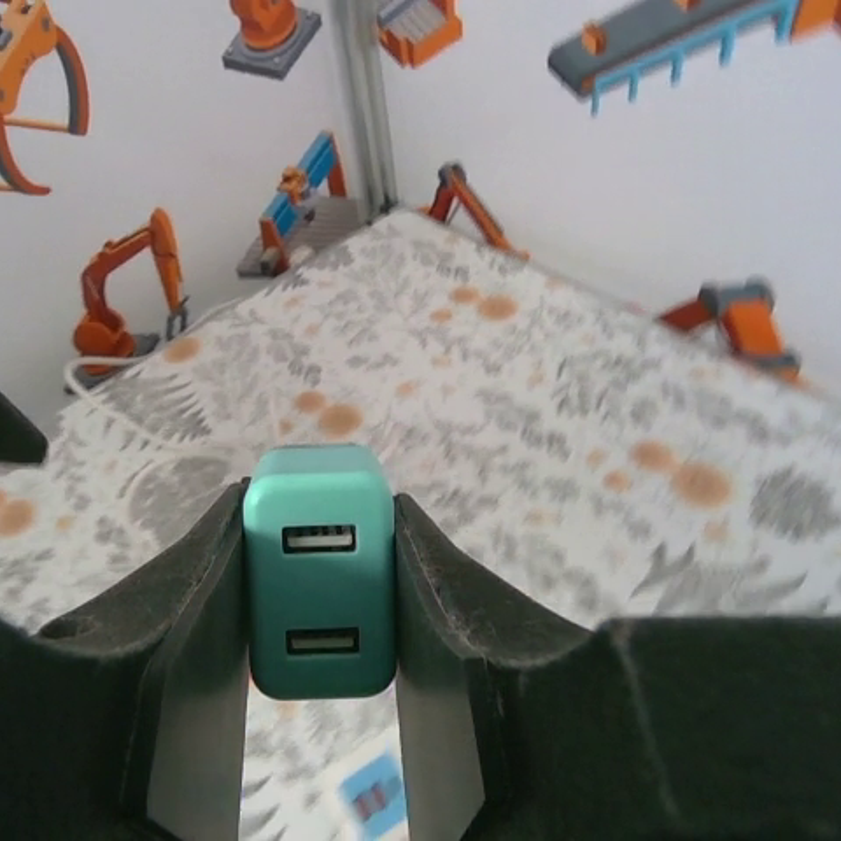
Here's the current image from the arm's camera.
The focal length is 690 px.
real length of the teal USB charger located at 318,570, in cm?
Around 5 cm long.

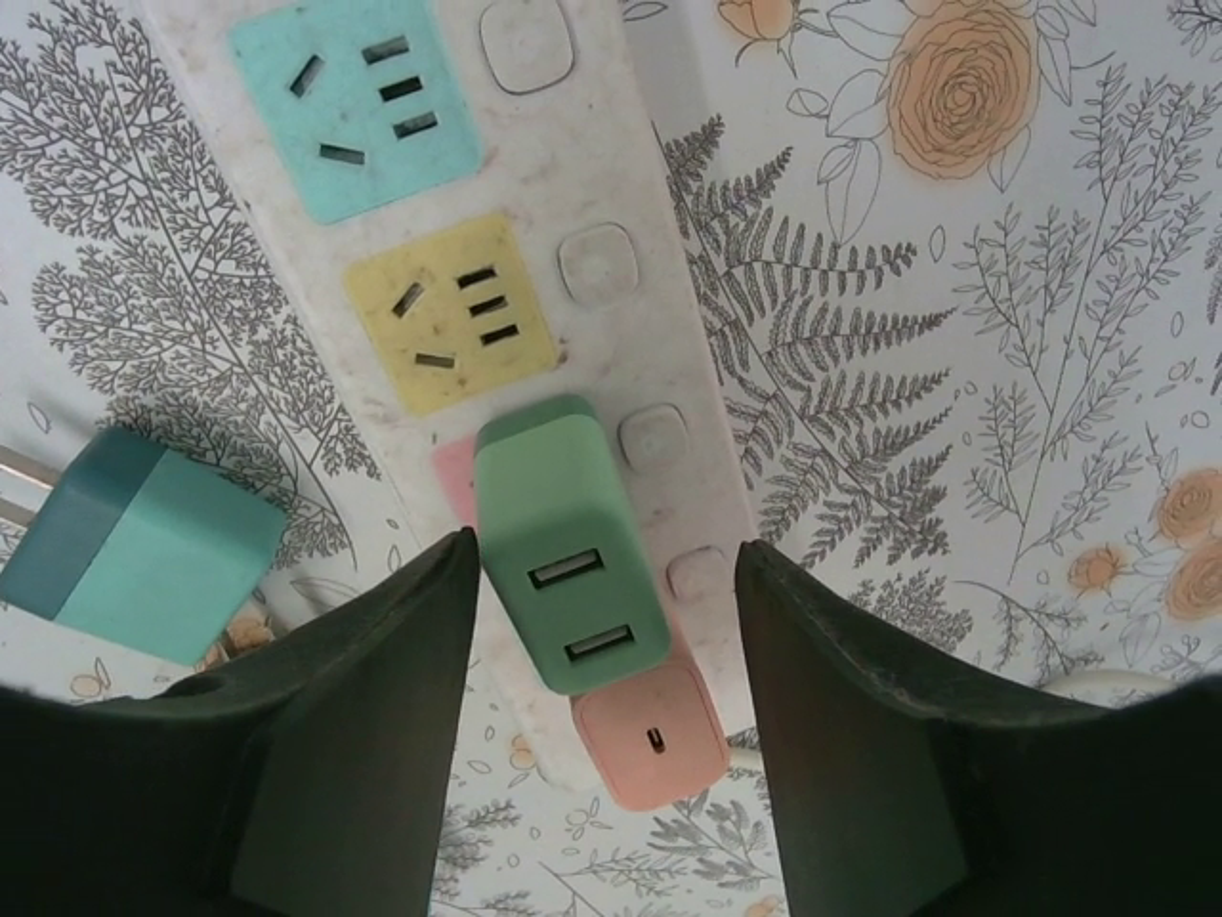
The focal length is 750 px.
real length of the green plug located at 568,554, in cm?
Around 6 cm long.

